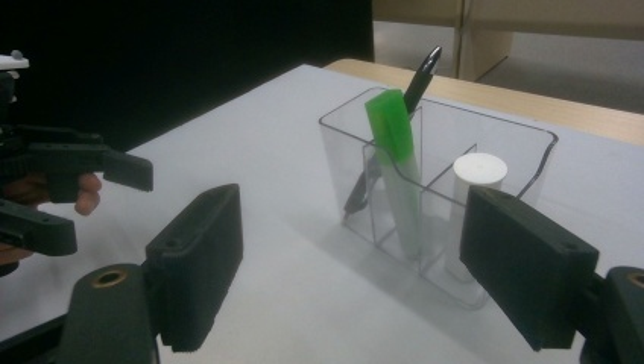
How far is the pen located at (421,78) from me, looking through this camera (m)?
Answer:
0.210 m.
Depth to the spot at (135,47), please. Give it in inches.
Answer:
30.0 in.
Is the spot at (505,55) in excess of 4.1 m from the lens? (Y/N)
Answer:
N.
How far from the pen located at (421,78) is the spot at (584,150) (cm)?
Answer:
20.6 cm.
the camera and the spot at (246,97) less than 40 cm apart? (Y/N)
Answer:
N.
